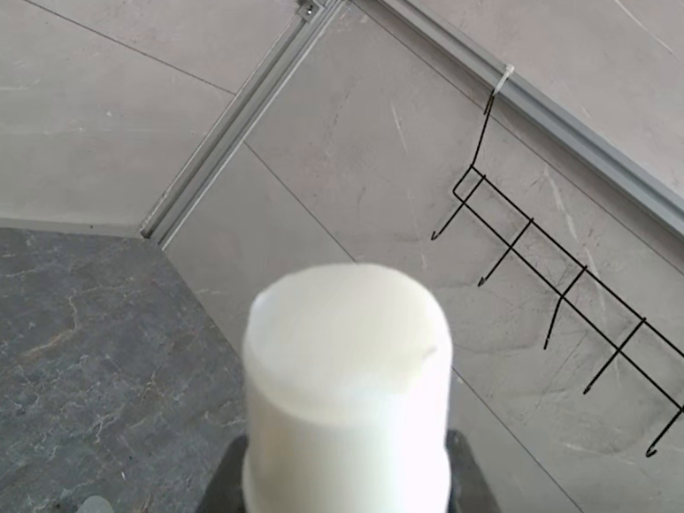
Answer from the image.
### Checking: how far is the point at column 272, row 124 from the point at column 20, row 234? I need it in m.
around 0.357 m

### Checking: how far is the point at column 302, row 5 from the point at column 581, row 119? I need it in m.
around 0.407 m

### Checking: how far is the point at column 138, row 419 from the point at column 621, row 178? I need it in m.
around 0.551 m

